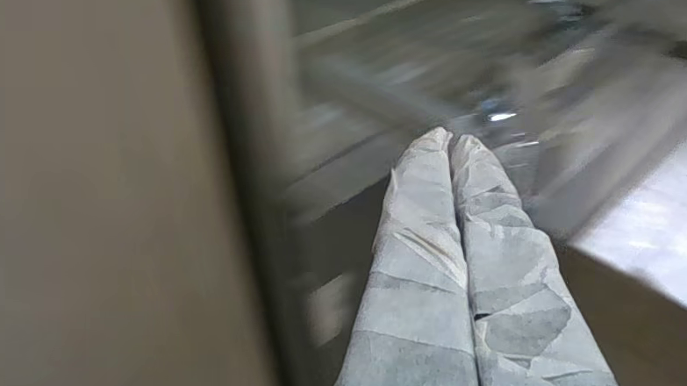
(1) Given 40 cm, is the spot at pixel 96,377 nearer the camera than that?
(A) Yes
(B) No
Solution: (B)
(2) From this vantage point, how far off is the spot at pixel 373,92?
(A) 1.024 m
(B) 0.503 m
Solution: (B)
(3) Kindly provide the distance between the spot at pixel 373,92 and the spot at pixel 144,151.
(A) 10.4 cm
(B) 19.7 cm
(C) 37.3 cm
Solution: (B)
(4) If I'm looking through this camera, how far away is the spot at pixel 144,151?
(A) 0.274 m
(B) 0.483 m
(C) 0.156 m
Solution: (B)
